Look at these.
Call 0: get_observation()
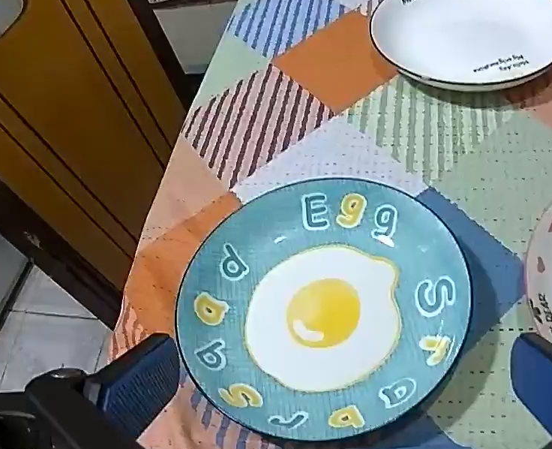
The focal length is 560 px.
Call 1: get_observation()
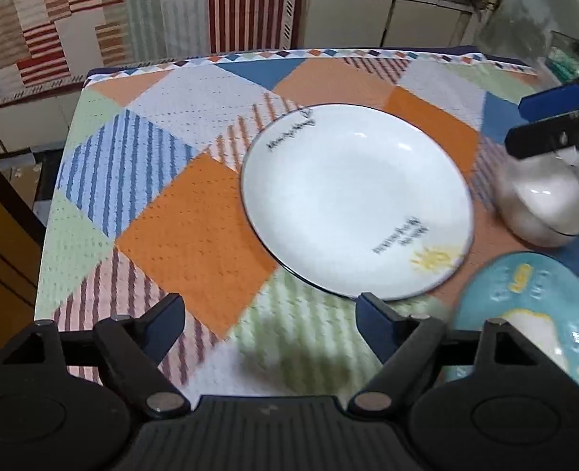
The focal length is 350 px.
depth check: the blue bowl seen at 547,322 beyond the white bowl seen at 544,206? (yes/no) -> no
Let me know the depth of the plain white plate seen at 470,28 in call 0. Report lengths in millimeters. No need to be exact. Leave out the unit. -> 527
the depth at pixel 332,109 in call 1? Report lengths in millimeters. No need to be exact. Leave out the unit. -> 328
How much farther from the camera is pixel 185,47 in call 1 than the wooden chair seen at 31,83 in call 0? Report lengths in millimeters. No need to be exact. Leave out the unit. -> 431
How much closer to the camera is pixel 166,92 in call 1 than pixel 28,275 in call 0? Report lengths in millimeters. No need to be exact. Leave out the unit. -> 1142
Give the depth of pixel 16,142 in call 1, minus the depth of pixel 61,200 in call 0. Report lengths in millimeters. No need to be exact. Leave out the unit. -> 488
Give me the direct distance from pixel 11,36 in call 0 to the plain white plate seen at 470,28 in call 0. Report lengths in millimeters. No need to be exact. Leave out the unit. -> 497
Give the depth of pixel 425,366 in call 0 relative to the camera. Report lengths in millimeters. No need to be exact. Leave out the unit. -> 327
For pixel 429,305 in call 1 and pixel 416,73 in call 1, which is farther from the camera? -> pixel 416,73 in call 1
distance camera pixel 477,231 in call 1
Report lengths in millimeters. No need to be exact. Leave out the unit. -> 309
